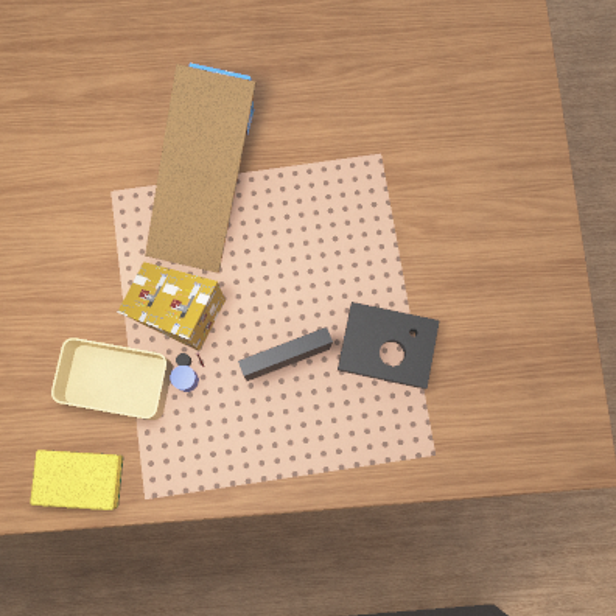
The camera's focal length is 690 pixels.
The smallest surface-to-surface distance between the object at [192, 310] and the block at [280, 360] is 6.1 cm.
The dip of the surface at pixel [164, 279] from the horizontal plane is 41°.
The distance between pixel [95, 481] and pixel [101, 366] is 15.4 cm.
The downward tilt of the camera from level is 78°.
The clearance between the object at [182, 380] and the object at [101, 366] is 0.6 cm.
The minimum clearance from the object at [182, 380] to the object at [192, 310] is 2.6 cm.
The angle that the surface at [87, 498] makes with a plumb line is 89°.
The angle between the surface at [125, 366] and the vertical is 90°.
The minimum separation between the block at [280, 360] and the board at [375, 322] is 1.6 cm.
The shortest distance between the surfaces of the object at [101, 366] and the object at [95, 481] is 5.2 cm.
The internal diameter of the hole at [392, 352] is 3.5 cm.
